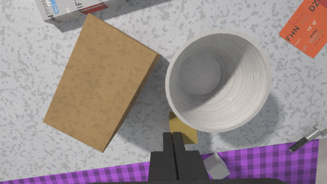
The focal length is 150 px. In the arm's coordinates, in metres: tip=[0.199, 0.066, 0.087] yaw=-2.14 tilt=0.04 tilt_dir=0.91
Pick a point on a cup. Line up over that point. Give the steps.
Cup: at (218, 81)
Going straight down, the gripper lands at: (171, 138)
Gap right in the picture ~ 0.060 m
Gap up in the picture ~ 0.064 m
Picture right, in the arm's axes = (cos(yaw), sin(yaw)) = (cos(-2.14), sin(-2.14)) = (-0.539, -0.842)
Picture up, in the arm's axes = (-sin(yaw), cos(yaw)) = (0.842, -0.539)
Move = gap right * picture right + gap up * picture up = 0.060 * (-0.539, -0.842) + 0.064 * (0.842, -0.539) = (0.022, -0.085) m
New position = tip + move = (0.199, 0.066) + (0.022, -0.085) = (0.221, -0.019) m
Length of the move = sqrt(0.022**2 + (-0.085)**2) = 0.088 m
Lined up before moving (within 0.02 m)? 0.088 >= 0.02, so no
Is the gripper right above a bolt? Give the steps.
Bolt: at (309, 138)
Going straight down, the gripper lands at: (171, 138)
Gap right in the picture ~ 0.180 m
Gap up in the picture ~ -0.013 m
Picture right, in the arm's axes = (cos(yaw), sin(yaw)) = (cos(-2.14), sin(-2.14)) = (-0.539, -0.842)
Picture up, in the arm's axes = (-sin(yaw), cos(yaw)) = (0.842, -0.539)
Move = gap right * picture right + gap up * picture up = 0.180 * (-0.539, -0.842) + (-0.013) * (0.842, -0.539) = (-0.108, -0.145) m
New position = tip + move = (0.199, 0.066) + (-0.108, -0.145) = (0.091, -0.079) m
Length of the move = sqrt((-0.108)**2 + (-0.145)**2) = 0.181 m
Lined up (within 0.02 m)? 0.181 >= 0.02, so no
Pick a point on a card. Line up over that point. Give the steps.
Card: at (307, 27)
Going straight down, the gripper lands at: (171, 138)
Gap right in the picture ~ 0.160 m
Gap up in the picture ~ 0.125 m
Picture right, in the arm's axes = (cos(yaw), sin(yaw)) = (cos(-2.14), sin(-2.14)) = (-0.539, -0.842)
Picture up, in the arm's axes = (-sin(yaw), cos(yaw)) = (0.842, -0.539)
Move = gap right * picture right + gap up * picture up = 0.160 * (-0.539, -0.842) + 0.125 * (0.842, -0.539) = (0.019, -0.202) m
New position = tip + move = (0.199, 0.066) + (0.019, -0.202) = (0.218, -0.136) m
Length of the move = sqrt(0.019**2 + (-0.202)**2) = 0.203 m
Lined up before moving (within 0.02 m)? 0.203 >= 0.02, so no
